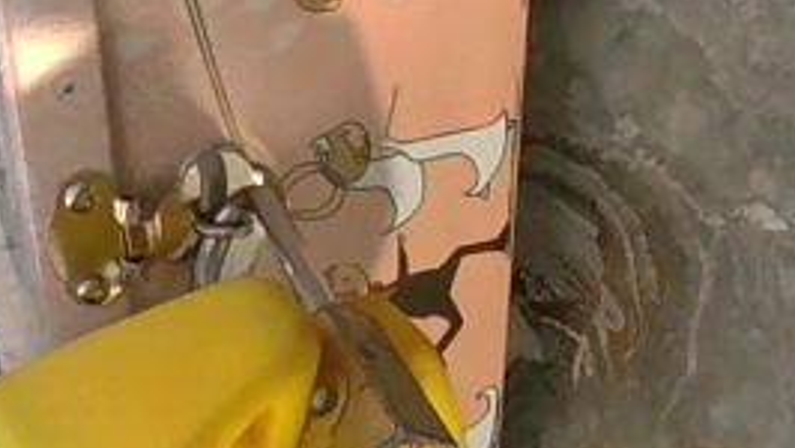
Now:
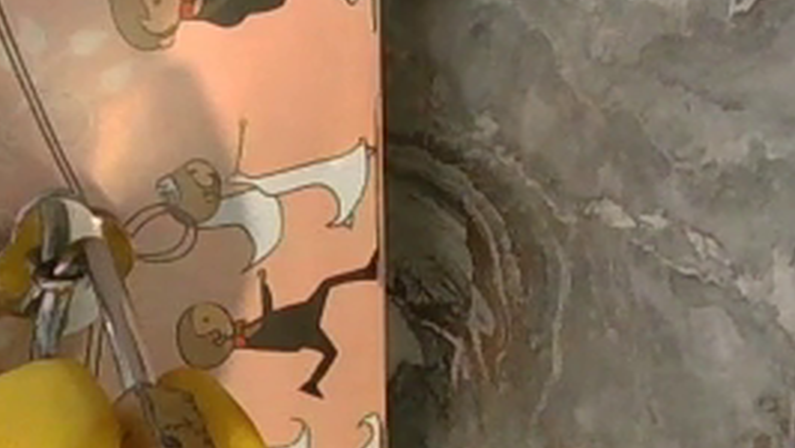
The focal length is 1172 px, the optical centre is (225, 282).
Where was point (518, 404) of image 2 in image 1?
[646, 401]
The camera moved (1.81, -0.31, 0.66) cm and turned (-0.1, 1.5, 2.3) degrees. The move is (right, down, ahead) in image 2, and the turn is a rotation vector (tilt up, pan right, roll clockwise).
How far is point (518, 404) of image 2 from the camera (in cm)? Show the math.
In image 1: (646, 401)
Lens distortion: small
Corrected for the turn = (646, 401) rotated by (0.1, -1.5, -2.3) degrees = (616, 382)
Shift in x = 616 - 518 = 98 px
Pixels from centre = 616 - 225 = 391 px
Depth = (focal length * move right - pixels from centre * move ahead) / shift = (1172 * 1.81 - 391 * 0.66) / 98 = (2121.32 - 258.06) / 98 = 1863.26 / 98 = 19.0 cm
